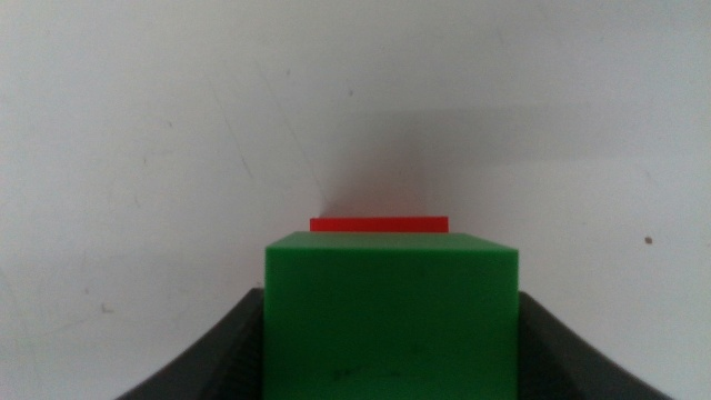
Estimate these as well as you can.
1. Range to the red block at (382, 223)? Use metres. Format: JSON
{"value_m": 0.208}
